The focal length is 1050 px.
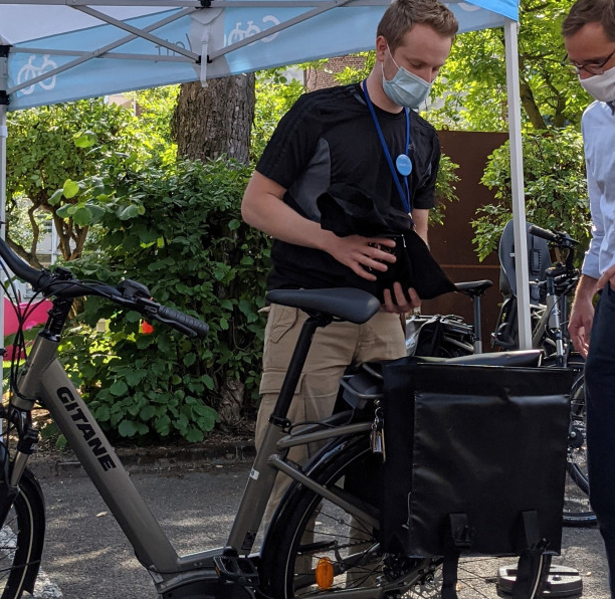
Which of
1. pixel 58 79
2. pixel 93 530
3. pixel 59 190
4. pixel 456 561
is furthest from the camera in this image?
pixel 59 190

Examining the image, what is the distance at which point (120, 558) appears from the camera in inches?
185

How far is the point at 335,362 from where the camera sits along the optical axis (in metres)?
3.11

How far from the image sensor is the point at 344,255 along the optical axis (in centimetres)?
295

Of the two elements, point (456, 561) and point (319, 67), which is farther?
point (319, 67)

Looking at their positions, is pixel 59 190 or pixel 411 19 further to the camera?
pixel 59 190

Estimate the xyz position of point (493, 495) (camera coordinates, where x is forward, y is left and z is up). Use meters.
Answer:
(2.81, -0.50, -0.53)

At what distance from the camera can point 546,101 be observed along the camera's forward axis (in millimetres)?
23091

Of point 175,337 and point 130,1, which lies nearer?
point 130,1

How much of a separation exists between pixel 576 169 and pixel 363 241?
635 centimetres

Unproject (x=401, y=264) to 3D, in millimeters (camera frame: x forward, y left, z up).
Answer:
(3063, -276, 102)

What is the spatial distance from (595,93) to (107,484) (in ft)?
5.78

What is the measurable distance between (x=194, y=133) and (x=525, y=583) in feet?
20.4

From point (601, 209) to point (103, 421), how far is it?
433 cm

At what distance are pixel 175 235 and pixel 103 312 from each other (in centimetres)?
68

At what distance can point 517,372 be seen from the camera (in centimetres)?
282

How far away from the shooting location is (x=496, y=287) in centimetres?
1029

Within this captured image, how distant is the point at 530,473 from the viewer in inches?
112

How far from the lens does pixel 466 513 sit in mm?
2784

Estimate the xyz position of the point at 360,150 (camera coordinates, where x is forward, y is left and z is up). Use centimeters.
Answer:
(307, -16, 44)

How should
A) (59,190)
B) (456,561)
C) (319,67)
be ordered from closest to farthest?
(456,561)
(59,190)
(319,67)

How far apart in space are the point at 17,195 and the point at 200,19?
6.69 m

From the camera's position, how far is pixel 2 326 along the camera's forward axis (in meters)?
6.18
